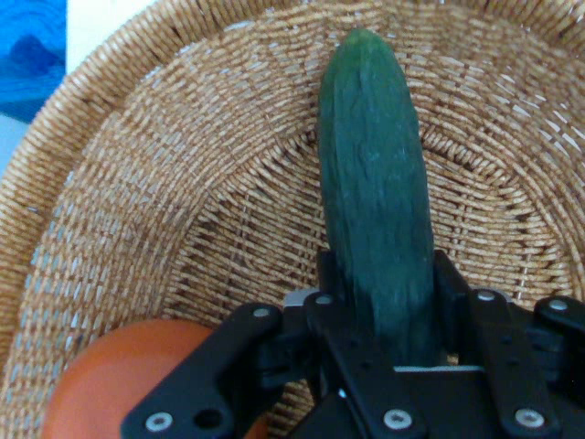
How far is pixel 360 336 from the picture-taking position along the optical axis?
0.123m

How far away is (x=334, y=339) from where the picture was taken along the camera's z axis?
0.400 feet

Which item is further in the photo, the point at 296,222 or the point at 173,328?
the point at 296,222

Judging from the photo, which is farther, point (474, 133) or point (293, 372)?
point (474, 133)

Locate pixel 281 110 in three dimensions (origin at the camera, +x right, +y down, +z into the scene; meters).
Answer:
(-0.005, -0.047, 0.241)

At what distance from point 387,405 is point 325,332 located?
31 millimetres

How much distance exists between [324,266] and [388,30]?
0.318 feet

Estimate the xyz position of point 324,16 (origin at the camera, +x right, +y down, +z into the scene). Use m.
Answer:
(0.012, -0.076, 0.208)

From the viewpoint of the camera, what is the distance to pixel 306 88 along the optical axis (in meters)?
0.235

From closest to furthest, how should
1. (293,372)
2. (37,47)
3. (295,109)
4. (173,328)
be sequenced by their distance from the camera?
1. (293,372)
2. (173,328)
3. (295,109)
4. (37,47)

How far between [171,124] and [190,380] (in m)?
0.140

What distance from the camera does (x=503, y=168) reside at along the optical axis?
22.5 cm

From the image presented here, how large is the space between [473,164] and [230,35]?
0.359 ft

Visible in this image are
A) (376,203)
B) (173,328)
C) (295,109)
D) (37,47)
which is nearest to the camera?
(376,203)

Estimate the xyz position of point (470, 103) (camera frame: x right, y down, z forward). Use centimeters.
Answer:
(7.1, -4.6, 22.4)

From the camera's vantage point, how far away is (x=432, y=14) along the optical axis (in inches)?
7.76

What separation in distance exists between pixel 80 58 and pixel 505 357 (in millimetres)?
257

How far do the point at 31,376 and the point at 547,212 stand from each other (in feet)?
0.709

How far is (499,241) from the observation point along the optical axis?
22.4cm

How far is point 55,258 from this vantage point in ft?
0.734

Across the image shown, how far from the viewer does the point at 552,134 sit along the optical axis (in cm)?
21.2

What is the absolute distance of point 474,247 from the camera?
8.92 inches

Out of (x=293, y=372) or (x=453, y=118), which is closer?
(x=293, y=372)
